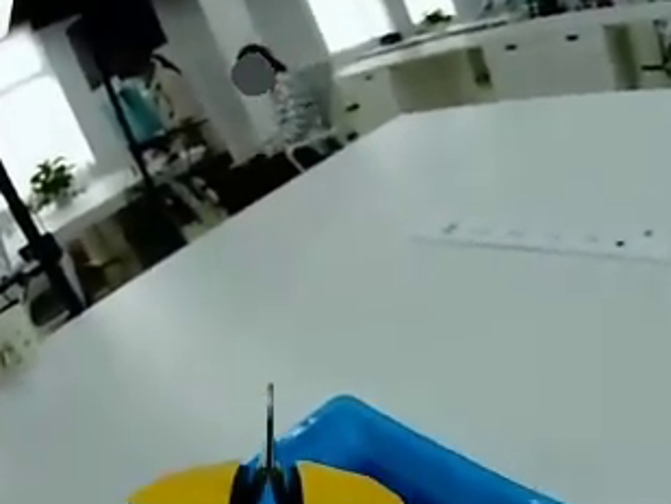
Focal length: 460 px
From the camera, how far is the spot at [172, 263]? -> I'd estimate 29.1 inches.
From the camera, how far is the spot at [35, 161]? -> I'd estimate 135.5 inches.
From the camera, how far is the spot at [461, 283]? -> I'd estimate 16.4 inches.
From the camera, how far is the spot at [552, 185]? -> I'd estimate 20.7 inches.
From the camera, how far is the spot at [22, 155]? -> I'd estimate 132.1 inches.
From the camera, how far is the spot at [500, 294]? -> I'd estimate 15.0 inches.
